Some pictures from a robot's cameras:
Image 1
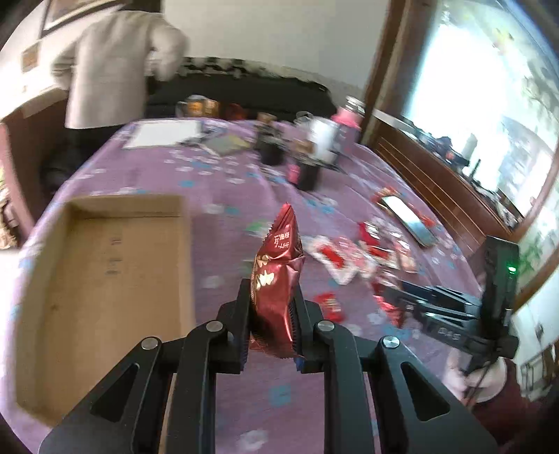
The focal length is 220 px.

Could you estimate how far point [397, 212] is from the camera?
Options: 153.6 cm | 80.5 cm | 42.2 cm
42.2 cm
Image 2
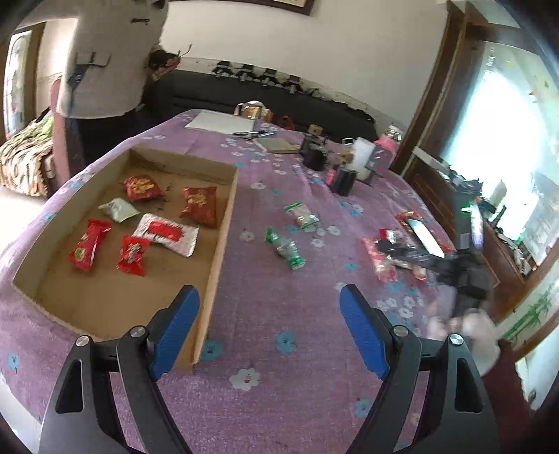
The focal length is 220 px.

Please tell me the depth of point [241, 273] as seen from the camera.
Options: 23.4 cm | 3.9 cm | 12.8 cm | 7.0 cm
23.4 cm
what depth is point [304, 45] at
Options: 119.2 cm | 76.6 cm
119.2 cm
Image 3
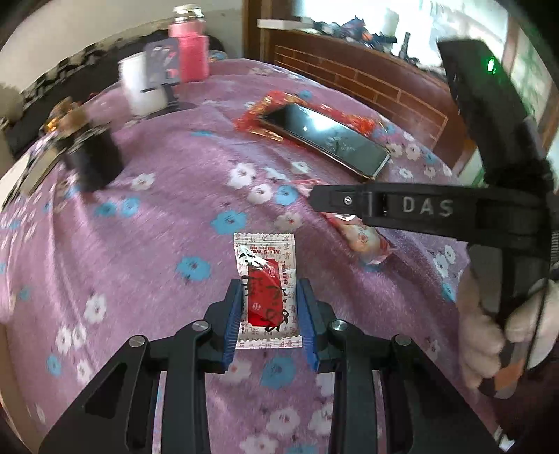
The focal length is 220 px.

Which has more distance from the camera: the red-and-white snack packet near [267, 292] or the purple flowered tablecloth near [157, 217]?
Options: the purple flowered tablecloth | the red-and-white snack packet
the purple flowered tablecloth
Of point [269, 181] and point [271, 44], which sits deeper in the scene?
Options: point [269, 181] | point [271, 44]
point [271, 44]
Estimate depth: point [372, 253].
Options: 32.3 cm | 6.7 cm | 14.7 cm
14.7 cm
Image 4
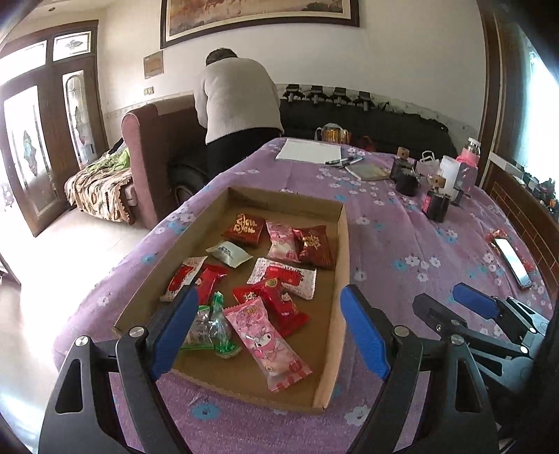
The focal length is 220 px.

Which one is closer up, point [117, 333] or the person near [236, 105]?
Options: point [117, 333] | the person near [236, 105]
point [117, 333]
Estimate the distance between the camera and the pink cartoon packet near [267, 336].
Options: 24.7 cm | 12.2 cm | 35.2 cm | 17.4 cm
17.4 cm
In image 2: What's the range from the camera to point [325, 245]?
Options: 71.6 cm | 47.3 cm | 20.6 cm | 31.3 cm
31.3 cm
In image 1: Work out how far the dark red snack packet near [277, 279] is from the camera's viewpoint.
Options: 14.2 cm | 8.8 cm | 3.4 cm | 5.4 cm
8.8 cm
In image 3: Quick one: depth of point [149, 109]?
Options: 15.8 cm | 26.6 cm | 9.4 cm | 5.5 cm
26.6 cm
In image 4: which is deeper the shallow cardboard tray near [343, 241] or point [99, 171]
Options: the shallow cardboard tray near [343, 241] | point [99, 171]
point [99, 171]
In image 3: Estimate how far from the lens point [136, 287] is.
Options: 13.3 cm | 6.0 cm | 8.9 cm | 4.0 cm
13.3 cm
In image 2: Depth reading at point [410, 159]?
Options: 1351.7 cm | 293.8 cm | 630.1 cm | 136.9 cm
136.9 cm
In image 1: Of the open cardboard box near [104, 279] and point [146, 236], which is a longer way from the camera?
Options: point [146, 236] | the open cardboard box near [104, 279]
point [146, 236]
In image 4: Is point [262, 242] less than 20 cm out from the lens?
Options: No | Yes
No
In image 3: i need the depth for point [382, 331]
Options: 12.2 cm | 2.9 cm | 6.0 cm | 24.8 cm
12.2 cm
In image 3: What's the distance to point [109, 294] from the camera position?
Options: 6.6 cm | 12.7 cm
12.7 cm
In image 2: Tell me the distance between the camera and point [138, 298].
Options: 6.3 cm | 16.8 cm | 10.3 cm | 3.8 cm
16.8 cm
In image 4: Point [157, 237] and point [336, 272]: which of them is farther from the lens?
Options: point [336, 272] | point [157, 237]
point [157, 237]
